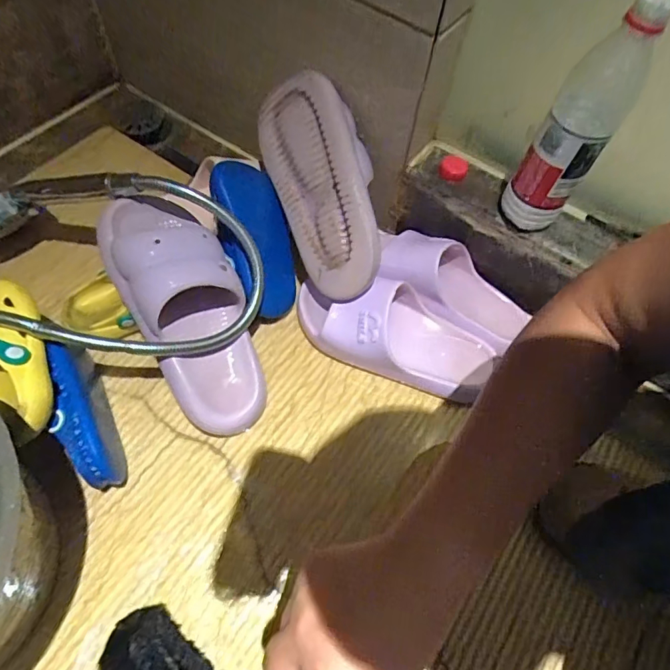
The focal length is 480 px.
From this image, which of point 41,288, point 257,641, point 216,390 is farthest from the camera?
point 41,288

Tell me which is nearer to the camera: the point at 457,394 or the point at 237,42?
the point at 457,394

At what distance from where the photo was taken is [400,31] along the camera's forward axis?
460 mm

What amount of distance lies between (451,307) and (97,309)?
0.405 metres

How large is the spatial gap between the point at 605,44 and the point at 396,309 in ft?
0.997

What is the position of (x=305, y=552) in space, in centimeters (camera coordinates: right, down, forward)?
(-2.8, 20.8, 46.0)

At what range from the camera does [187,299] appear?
463 millimetres

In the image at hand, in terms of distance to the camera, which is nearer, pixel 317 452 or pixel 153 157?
pixel 317 452

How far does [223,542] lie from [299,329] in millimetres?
241

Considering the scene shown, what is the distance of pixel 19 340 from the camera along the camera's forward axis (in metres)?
0.430

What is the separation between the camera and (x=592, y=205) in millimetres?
510

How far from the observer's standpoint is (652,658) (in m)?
0.419

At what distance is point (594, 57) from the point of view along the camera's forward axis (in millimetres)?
402

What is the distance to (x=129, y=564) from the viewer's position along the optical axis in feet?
1.447

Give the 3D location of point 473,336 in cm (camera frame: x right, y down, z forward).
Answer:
(15.9, 0.1, 55.4)

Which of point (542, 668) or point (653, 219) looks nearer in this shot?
point (542, 668)

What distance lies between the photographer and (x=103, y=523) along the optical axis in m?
0.457

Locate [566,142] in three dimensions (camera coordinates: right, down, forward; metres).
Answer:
(0.209, -0.173, 0.433)

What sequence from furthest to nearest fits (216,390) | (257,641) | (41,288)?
1. (41,288)
2. (216,390)
3. (257,641)

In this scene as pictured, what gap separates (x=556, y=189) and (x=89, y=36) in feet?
2.257

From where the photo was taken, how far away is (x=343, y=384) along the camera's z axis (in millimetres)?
545

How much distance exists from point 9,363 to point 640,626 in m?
0.596

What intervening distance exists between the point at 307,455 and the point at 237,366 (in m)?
0.119
